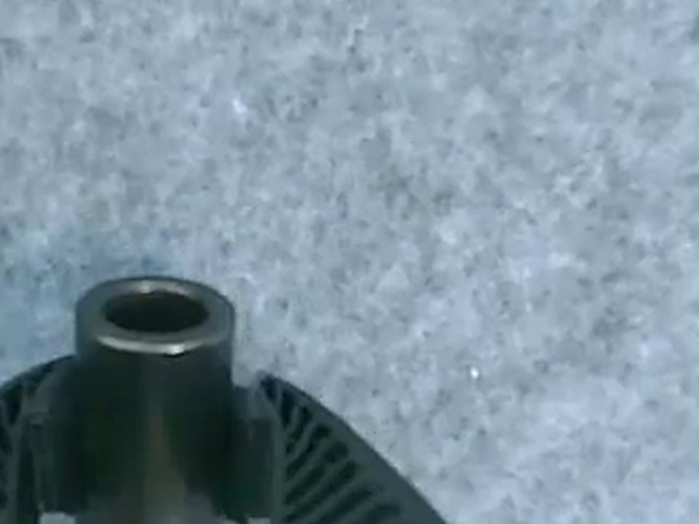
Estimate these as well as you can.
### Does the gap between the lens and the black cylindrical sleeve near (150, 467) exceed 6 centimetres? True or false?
True.

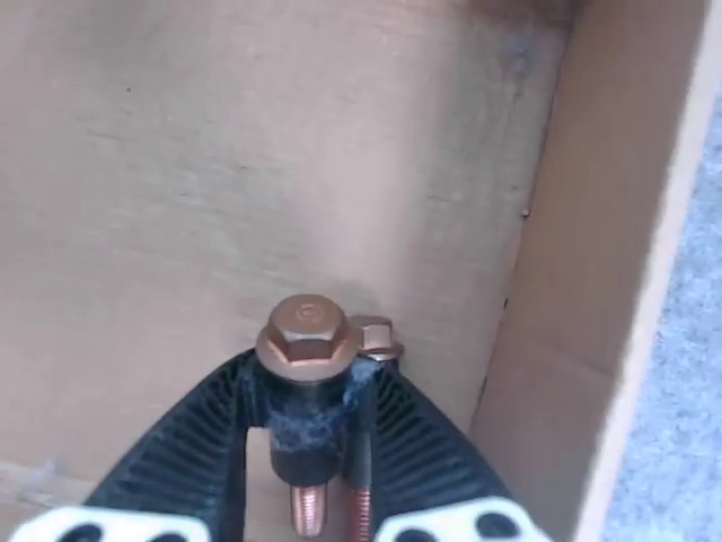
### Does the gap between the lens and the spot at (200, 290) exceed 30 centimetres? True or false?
False.

